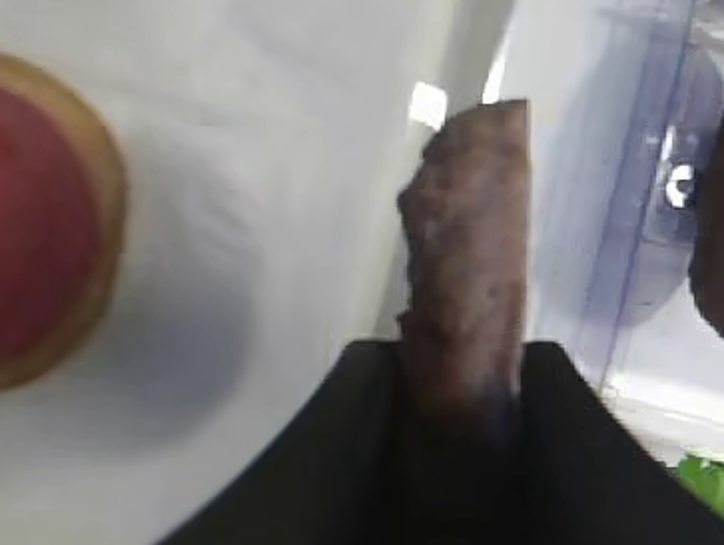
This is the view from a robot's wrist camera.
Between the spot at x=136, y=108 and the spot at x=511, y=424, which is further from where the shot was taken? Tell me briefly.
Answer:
The spot at x=136, y=108 is the farther one.
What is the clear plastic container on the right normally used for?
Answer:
It is normally used for holding or storing things such as food.
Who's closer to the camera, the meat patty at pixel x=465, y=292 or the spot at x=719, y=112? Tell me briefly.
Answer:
That's the meat patty at pixel x=465, y=292.
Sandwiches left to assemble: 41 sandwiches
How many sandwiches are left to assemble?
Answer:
41 sandwiches
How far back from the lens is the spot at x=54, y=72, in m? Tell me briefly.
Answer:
Maybe 0.290 m.
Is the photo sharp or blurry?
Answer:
The photo is rather blurry, with soft edges and little fine detail.
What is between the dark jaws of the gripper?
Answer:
A brown, meat-like piece of food is held between the jaws.
